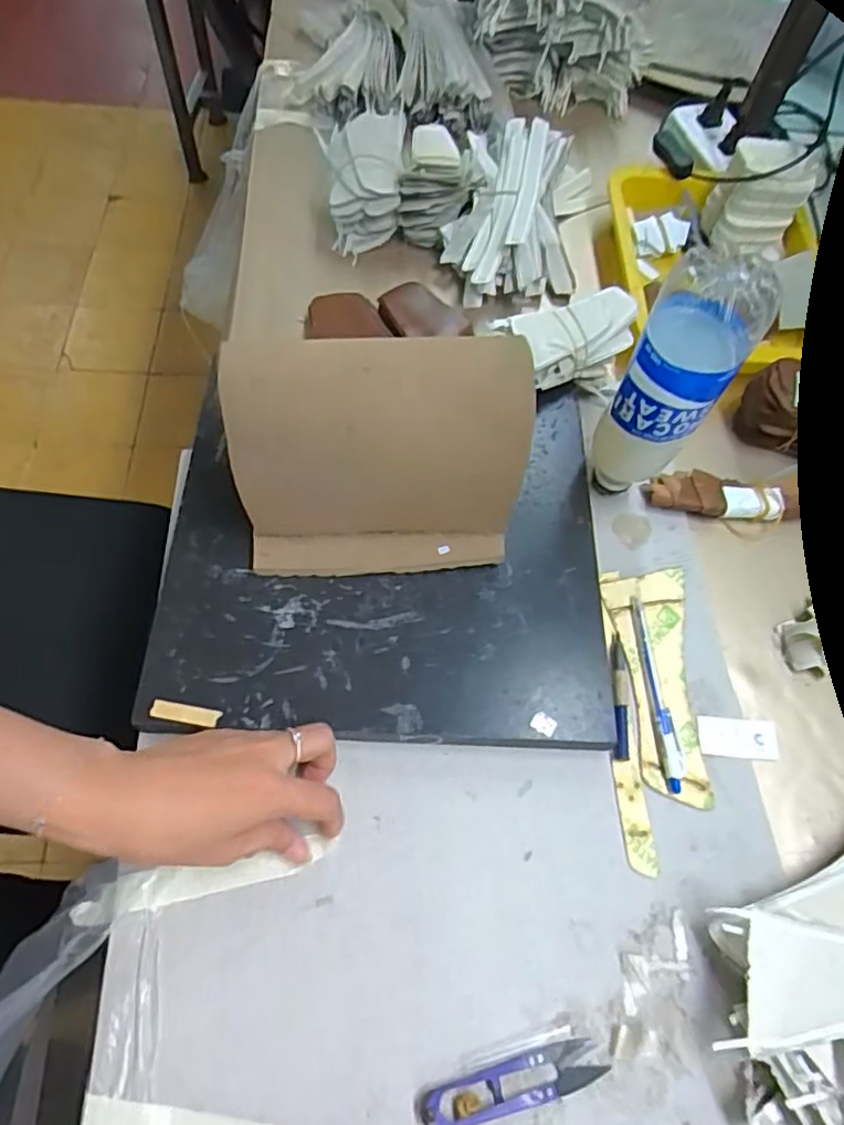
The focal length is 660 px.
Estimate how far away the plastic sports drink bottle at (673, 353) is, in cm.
44.4
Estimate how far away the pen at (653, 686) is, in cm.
45.6
